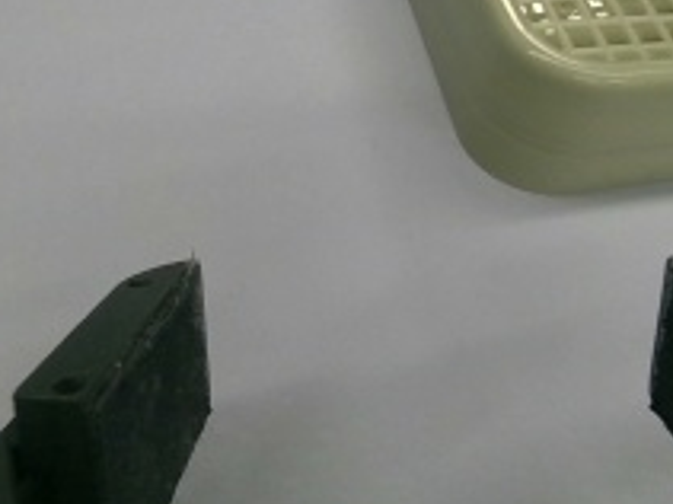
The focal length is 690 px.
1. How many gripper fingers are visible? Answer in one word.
Two
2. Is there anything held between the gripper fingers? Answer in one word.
No
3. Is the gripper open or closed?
It is open
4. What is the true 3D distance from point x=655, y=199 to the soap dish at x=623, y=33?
Around 43 mm.
